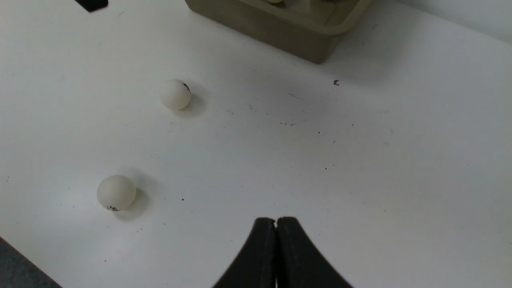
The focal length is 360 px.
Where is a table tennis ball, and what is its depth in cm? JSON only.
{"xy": [116, 188], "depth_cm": 40.8}
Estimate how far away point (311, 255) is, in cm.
9.0
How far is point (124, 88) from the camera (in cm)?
51.6
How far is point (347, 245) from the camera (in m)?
0.410
